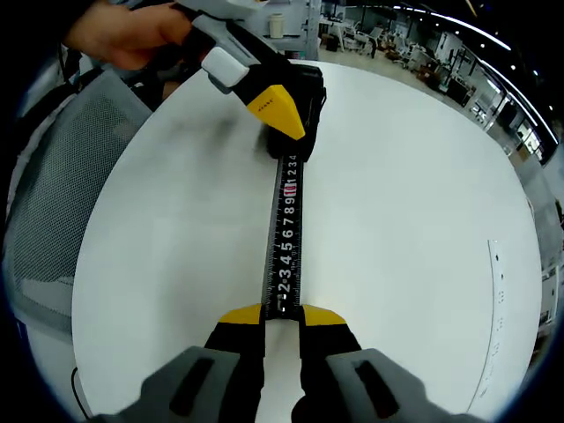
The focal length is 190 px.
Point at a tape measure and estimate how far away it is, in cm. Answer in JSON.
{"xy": [280, 293], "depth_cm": 11.6}
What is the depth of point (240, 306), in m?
0.125
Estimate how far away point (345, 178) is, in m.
0.177
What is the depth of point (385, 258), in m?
0.143
